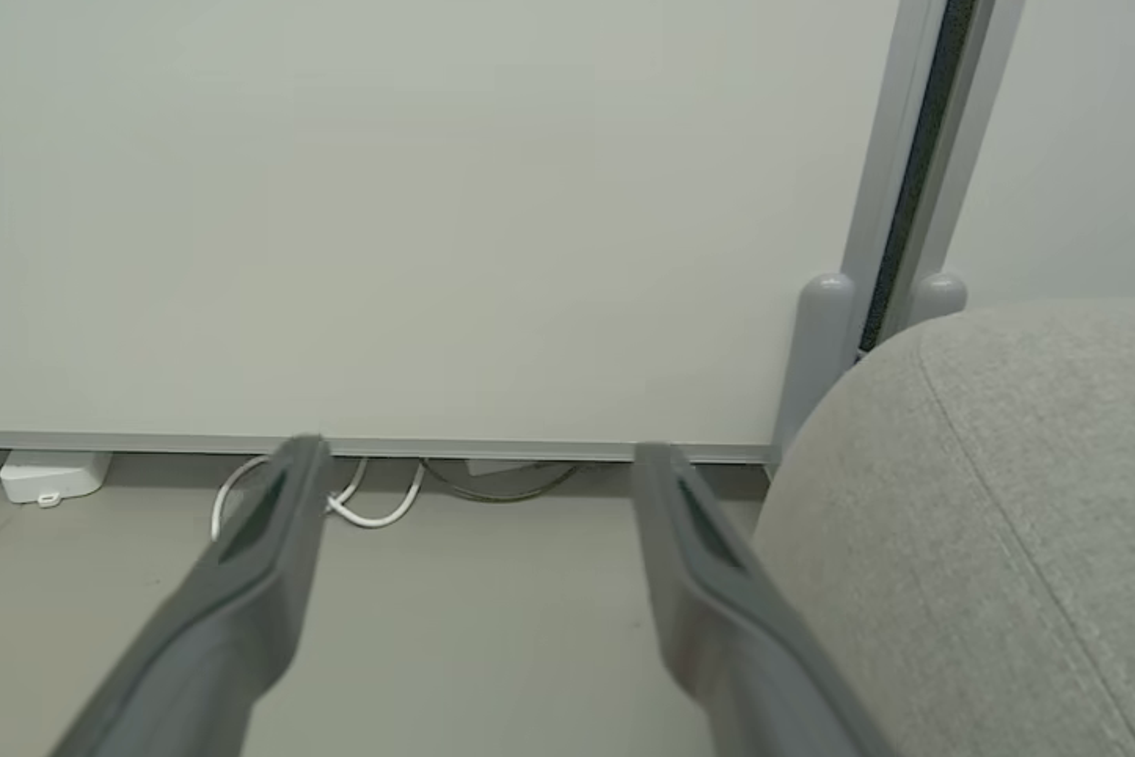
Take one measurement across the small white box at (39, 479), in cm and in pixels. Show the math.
Actual size ~ 9.9 cm
Endpoints: (0, 479), (104, 479)
Size in pixels = 104 - 0 = 104 px
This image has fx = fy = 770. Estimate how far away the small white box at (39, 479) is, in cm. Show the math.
Distance from the camera = focal length * actual size / size in pixels = 770 * 9.9 / 104 = 73.3 cm
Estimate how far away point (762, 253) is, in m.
0.583
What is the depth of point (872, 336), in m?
0.628
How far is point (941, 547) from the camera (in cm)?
24.0
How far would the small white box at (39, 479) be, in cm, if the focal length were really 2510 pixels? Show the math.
Distance from the camera = focal length * actual size / size in pixels = 2510 * 9.9 / 104 = 238.9 cm
